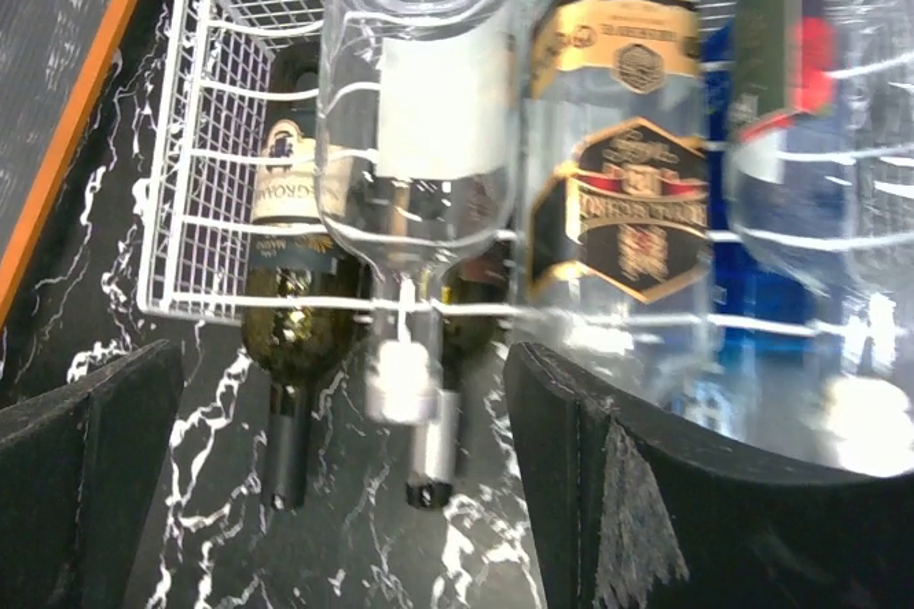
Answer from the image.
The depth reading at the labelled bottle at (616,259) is 220 mm.
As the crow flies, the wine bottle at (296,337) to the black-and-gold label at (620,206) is 205 mm.
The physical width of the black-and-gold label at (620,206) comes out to 64 mm.
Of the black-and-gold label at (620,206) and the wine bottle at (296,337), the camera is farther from the wine bottle.
